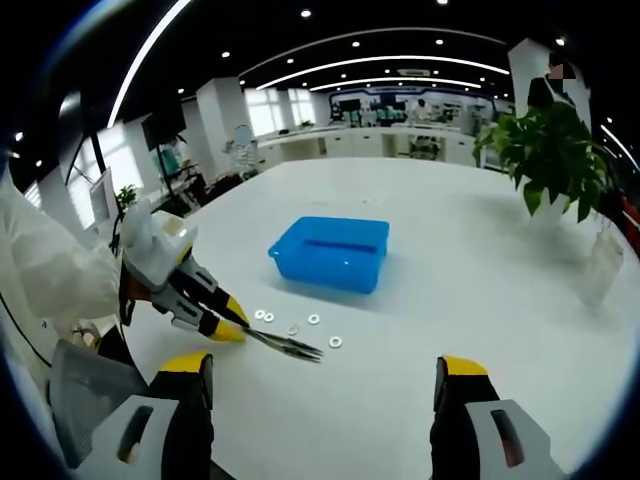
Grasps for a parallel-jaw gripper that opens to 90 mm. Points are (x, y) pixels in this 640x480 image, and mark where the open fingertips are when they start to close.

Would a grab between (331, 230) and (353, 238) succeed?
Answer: No

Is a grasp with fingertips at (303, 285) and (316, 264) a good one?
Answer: Yes

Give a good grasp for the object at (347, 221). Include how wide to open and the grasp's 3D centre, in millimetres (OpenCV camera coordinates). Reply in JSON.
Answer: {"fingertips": [[263, 261], [301, 254]], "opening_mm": 65, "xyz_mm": [-68, 2, 348]}

